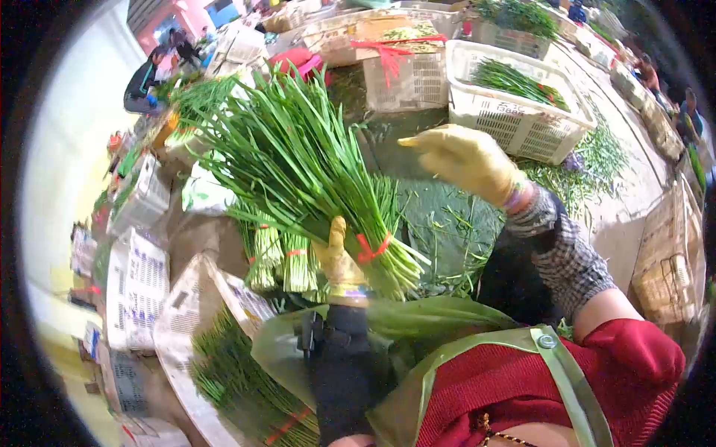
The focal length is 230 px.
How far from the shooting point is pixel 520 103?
2.000ft

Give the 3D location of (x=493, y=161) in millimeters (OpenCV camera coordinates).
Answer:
(134, -69, 224)

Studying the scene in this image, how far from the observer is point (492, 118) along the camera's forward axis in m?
0.72

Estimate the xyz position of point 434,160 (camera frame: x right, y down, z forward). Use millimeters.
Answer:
(73, -76, 260)

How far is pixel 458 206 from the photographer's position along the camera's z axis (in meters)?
0.85

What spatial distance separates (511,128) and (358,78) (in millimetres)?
1012

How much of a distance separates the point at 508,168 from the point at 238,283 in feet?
2.45

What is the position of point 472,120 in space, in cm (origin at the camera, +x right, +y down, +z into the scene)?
(38.1, -39.4, 75.4)

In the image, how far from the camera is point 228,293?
0.47 metres

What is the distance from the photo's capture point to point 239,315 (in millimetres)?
442

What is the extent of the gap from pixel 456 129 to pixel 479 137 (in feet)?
0.10

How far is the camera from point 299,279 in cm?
66.6

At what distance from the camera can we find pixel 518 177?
0.23 metres

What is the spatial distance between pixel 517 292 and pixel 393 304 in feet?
1.41

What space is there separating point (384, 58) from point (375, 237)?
2.519 feet

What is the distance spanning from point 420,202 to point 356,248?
559 mm

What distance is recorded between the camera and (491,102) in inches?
25.71

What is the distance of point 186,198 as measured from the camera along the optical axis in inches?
31.74
